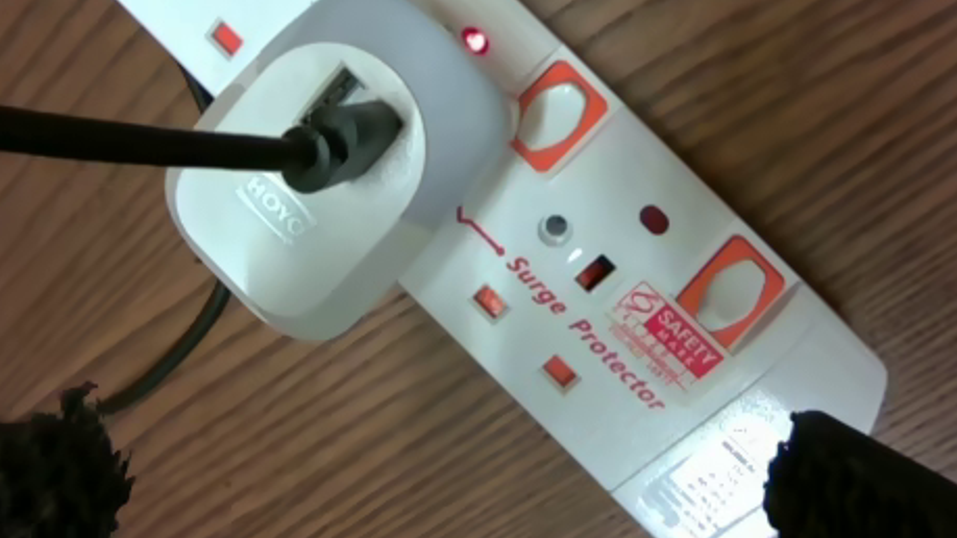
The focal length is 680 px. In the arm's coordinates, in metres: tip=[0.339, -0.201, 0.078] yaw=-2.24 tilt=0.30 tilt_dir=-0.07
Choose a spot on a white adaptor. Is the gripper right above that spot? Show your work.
White adaptor: at (282, 261)
Where the gripper would land: (506, 304)
Gap right in the picture ≈ -0.038 m
Gap up in the picture ≈ 0.016 m
Picture right, in the arm's axes = (cos(yaw), sin(yaw)) = (cos(-2.24), sin(-2.24)) = (-0.620, -0.784)
Picture up, in the arm's axes = (-sin(yaw), cos(yaw)) = (0.784, -0.620)
Move = gap right × picture right + gap up × picture up = -0.038 × (-0.620, -0.784) + 0.016 × (0.784, -0.620) = (0.036, 0.020) m
New position = tip + move = (0.339, -0.201) + (0.036, 0.020) = (0.375, -0.181) m
Distance to move = √(0.036² + 0.020²) = 0.041 m
Lined up (within 0.02 m)? 0.041 ≥ 0.02, so no
